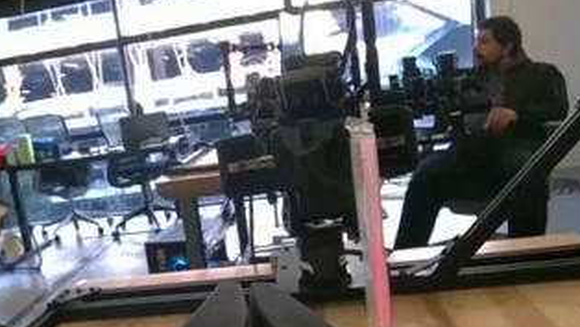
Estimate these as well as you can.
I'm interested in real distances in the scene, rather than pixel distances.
distance from pixel 226,172 to pixel 96,104 is roughly 407 centimeters
Pixel 174,85 has a depth from the camera of 438 centimeters.
The difference in camera distance, pixel 54,8 minus pixel 226,172, is 378 centimeters.
The camera depth at pixel 96,104 is 440 centimeters.
